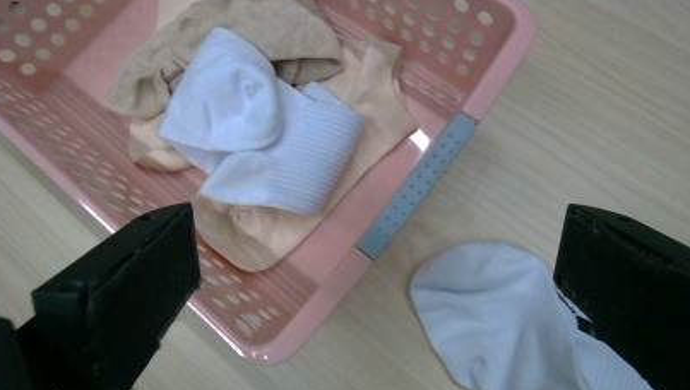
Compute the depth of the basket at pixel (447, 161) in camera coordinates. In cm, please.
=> 16.7 centimetres.
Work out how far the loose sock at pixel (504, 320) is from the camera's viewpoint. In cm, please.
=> 22.8 centimetres.
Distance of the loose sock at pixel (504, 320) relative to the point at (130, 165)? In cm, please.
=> 27.2 centimetres.
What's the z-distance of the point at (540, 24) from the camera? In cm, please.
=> 26.9 centimetres.
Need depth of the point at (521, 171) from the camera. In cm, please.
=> 24.7 centimetres.
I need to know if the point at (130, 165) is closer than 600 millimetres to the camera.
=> Yes.
